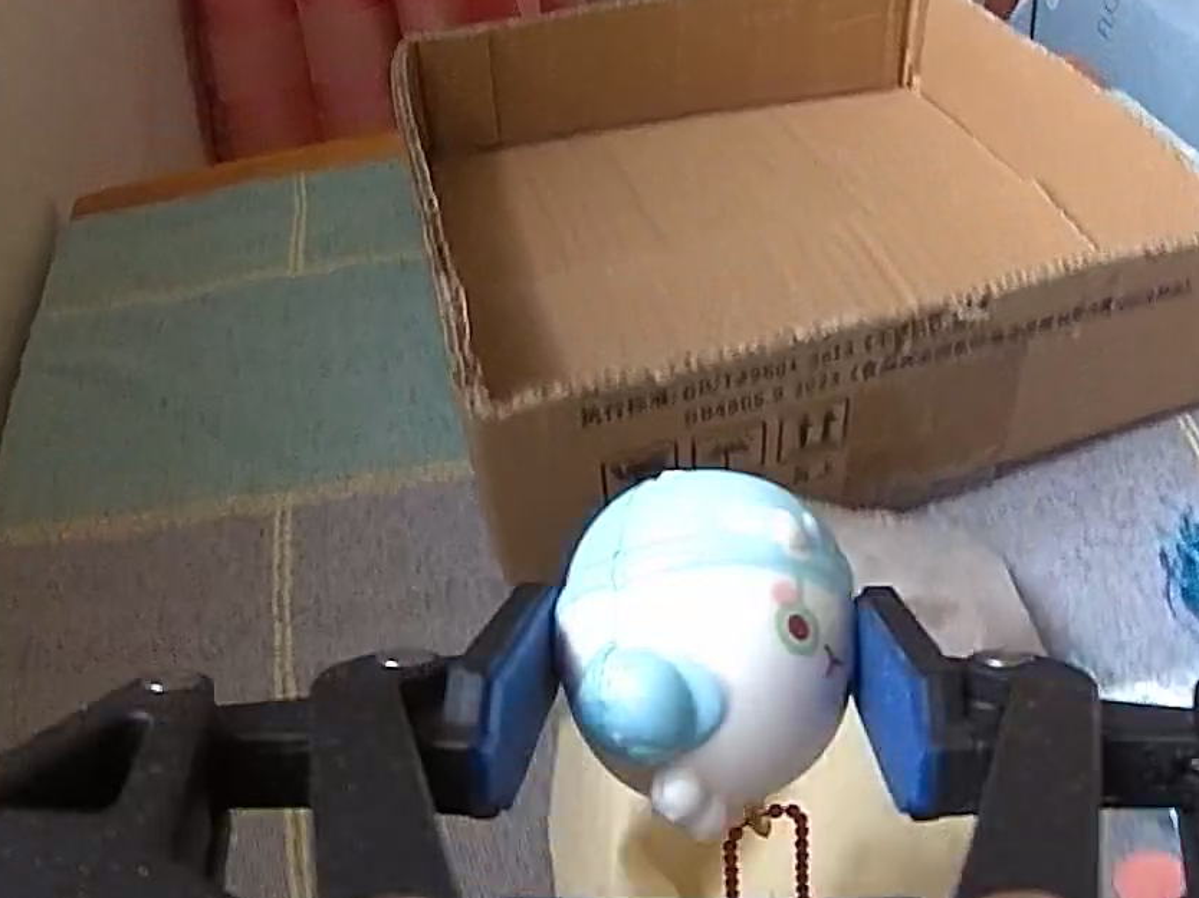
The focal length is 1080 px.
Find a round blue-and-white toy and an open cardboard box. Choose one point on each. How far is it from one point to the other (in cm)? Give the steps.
Round blue-and-white toy: at (715, 648), depth ≈ 12.4 cm
Open cardboard box: at (863, 338), depth ≈ 27.1 cm
Difference across the image ≈ 5.5 cm
Depth difference = 27.1 − 12.4 = 14.7 cm
Total distance = √(difference across the image² + depth difference²) = √(5.5² + 14.7²) = 15.7 cm
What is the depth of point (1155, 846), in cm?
23.3
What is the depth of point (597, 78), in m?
0.467
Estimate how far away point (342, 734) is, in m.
0.085
